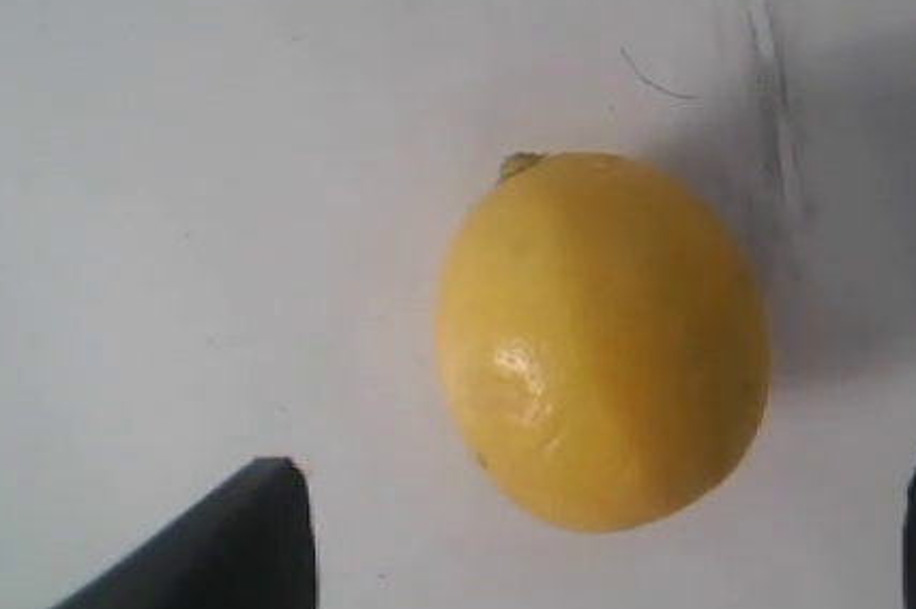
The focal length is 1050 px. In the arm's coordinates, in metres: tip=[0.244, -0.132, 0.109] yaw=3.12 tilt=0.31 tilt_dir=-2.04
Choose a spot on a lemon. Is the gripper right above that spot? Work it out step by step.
Lemon: at (597, 320)
Where the gripper would land: (569, 434)
Offset right in the image: about 0.004 m
Offset up in the image: about 0.018 m
Image right, in the arm's axes = (cos(yaw), sin(yaw)) = (cos(3.12), sin(3.12)) = (-1.000, 0.022)
Image up, in the arm's axes = (-sin(yaw), cos(yaw)) = (-0.022, -1.000)
Move = offset right * image right + offset up * image up = 0.004 * (-1.000, 0.022) + 0.018 * (-0.022, -1.000) = (-0.004, -0.018) m
Goal = tip + move = (0.244, -0.132) + (-0.004, -0.018) = (0.240, -0.150) m
Length of the move = sqrt((-0.004)^2 + (-0.018)^2) = 0.018 m
Lined up (within 0.02 m)? 0.018 < 0.02, so yes
